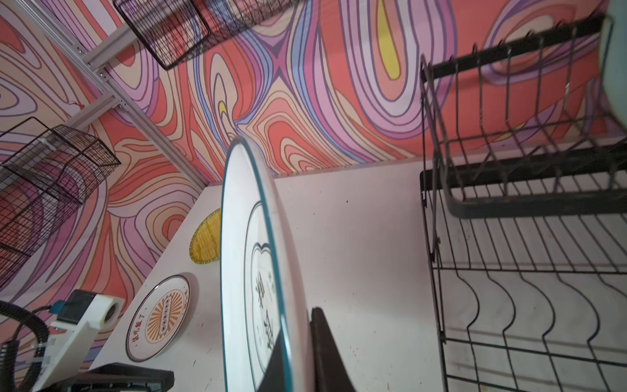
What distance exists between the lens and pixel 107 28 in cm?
54.1

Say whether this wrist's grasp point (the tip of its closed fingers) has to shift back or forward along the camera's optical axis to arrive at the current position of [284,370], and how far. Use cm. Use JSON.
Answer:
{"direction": "back", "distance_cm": 3.7}

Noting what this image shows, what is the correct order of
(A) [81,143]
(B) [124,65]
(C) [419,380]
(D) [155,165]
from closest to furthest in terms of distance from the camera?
(C) [419,380]
(A) [81,143]
(B) [124,65]
(D) [155,165]

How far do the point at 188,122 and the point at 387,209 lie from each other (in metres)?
0.64

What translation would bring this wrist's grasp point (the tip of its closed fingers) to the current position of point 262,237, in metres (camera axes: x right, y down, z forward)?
(-0.034, -0.023, 0.062)

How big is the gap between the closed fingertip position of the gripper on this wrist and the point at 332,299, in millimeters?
332

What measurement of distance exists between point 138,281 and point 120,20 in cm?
66.6

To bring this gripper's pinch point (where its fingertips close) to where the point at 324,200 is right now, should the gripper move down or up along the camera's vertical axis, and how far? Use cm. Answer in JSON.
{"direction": "up", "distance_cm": 4.0}

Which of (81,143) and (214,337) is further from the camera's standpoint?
(81,143)

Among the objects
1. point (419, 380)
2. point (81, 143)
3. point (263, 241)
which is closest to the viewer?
point (263, 241)

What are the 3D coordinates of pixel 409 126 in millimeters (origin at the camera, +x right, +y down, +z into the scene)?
(244, -149, 504)

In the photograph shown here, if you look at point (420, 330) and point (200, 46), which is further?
point (200, 46)

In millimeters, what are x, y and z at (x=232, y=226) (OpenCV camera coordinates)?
(-65, 26, 203)

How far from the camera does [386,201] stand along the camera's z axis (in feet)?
1.59

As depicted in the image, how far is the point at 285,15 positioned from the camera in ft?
1.39

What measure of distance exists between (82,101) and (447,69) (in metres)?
0.85

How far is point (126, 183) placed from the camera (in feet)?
2.23

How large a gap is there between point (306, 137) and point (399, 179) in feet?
0.87

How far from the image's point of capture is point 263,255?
15.7 cm

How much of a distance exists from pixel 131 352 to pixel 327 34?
753 millimetres

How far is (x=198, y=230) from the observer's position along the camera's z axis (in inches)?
25.95

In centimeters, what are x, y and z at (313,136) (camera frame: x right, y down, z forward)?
(2.8, -15.2, 59.9)

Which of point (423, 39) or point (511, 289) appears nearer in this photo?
point (511, 289)

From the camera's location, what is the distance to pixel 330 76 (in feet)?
1.57

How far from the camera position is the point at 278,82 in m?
0.52

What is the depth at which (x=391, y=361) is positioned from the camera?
0.31 metres

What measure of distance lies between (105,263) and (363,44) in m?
0.84
